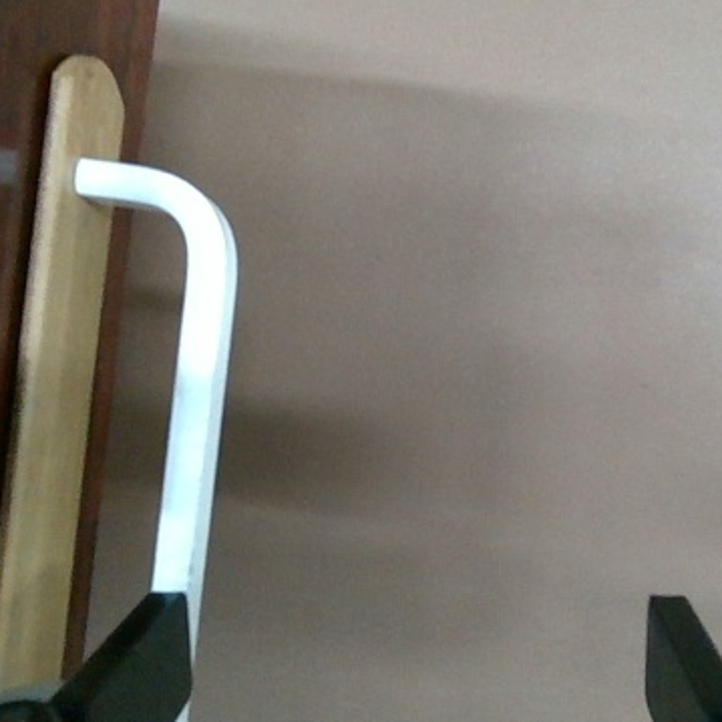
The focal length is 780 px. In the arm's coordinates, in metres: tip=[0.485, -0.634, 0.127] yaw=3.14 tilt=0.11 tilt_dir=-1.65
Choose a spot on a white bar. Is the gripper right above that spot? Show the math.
White bar: at (105, 182)
Where the gripper would land: (438, 511)
Offset right in the picture ≈ -0.058 m
Offset up in the picture ≈ 0.094 m
Picture right, in the arm's axes = (cos(yaw), sin(yaw)) = (cos(3.14), sin(3.14)) = (-1.000, 0.002)
Picture up, in the arm's axes = (-sin(yaw), cos(yaw)) = (-0.002, -1.000)
Move = offset right · picture right + offset up · picture up = -0.058 · (-1.000, 0.002) + 0.094 · (-0.002, -1.000) = (0.058, -0.094) m
Goal = tip + move = (0.485, -0.634) + (0.058, -0.094) = (0.543, -0.728) m
Length of the move = √(0.058² + (-0.094)²) = 0.110 m
Lined up (within 0.02 m)? 0.110 ≥ 0.02, so no
